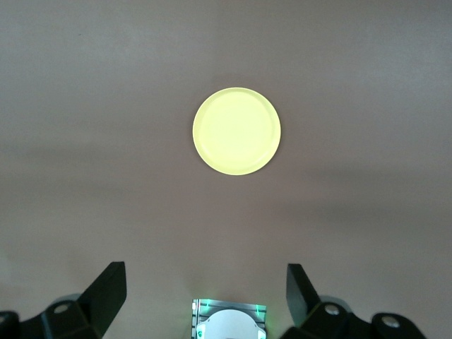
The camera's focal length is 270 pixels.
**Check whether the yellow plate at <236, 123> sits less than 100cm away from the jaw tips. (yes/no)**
yes

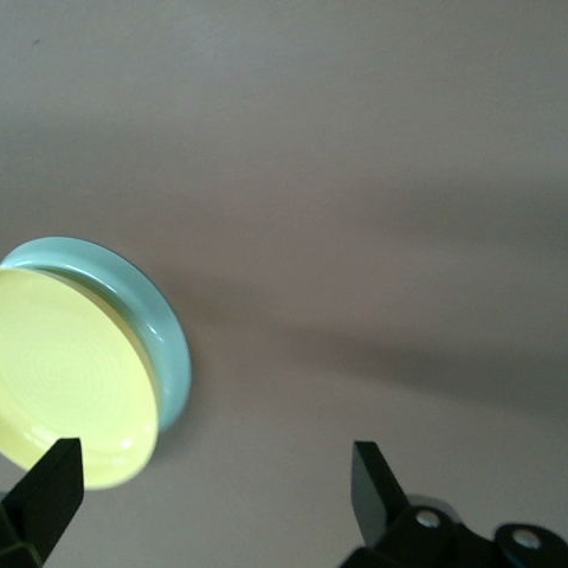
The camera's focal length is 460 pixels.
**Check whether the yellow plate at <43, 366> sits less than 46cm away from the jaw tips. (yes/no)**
yes

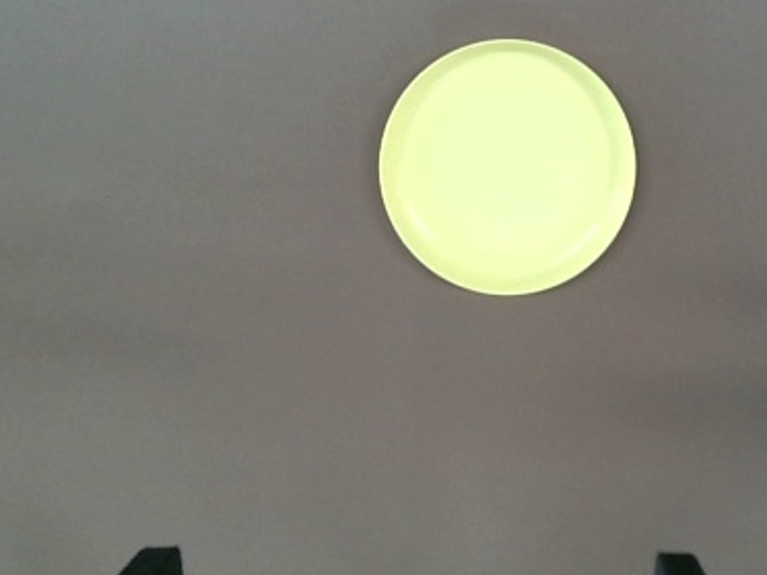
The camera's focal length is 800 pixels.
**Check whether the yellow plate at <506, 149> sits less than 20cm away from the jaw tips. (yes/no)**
no

